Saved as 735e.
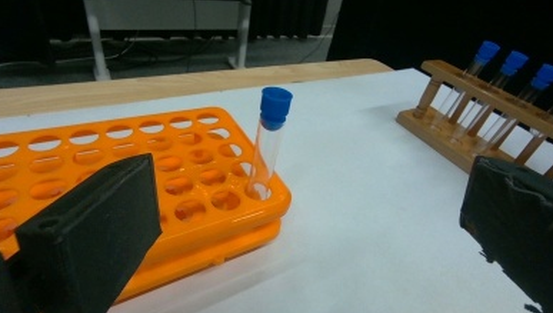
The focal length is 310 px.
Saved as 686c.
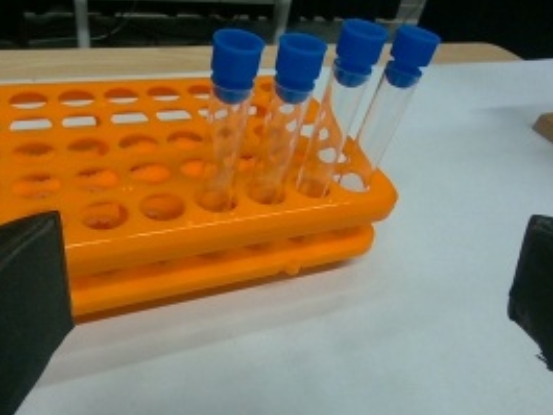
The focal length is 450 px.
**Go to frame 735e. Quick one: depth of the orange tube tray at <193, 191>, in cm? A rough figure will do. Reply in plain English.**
19 cm from the camera.

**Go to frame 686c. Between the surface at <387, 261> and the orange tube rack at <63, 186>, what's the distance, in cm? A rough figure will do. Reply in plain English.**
Estimated: 17 cm.

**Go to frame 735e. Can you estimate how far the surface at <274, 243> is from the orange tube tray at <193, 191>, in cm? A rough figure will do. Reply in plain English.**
Best guess: 8 cm.

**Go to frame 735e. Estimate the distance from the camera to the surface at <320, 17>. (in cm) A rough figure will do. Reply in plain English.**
I'd estimate 254 cm.

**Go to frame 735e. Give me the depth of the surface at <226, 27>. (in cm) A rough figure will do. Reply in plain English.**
Estimated at 174 cm.

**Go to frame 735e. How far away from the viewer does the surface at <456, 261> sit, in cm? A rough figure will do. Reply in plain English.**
Looks like 25 cm.

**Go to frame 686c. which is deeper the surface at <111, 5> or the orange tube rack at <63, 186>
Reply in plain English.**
Probably the surface at <111, 5>.

